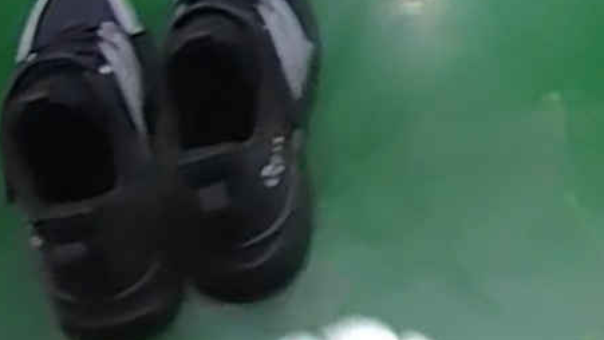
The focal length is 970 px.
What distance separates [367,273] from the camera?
0.62 m

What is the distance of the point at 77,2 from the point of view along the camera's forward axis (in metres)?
0.73

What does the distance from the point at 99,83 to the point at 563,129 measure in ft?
1.02

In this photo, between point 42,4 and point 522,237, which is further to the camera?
point 42,4

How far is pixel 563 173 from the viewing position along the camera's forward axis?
25.31 inches

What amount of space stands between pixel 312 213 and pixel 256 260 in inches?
2.09

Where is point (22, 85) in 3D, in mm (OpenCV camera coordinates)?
(-167, -51, 585)

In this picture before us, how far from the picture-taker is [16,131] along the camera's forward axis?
57.4 centimetres

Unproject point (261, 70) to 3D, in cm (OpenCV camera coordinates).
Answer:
(-2.4, -6.0, 58.7)

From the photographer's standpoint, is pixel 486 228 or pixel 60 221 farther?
pixel 486 228

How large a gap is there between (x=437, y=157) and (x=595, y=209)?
11.1cm

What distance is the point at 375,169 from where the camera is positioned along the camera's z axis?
0.66 m

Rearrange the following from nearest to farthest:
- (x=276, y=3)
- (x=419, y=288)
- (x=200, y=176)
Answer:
1. (x=200, y=176)
2. (x=419, y=288)
3. (x=276, y=3)

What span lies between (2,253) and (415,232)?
0.28 metres

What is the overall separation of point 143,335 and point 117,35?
8.15 inches

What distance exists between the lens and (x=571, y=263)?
60.8cm

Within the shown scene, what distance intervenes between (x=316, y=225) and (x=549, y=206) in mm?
153

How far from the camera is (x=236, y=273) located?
2.006ft

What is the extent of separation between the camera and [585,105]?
0.67 meters

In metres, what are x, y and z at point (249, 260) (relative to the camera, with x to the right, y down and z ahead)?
(-0.032, 0.056, 0.605)

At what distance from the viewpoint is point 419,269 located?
2.017 feet

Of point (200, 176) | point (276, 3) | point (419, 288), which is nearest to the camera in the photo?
point (200, 176)
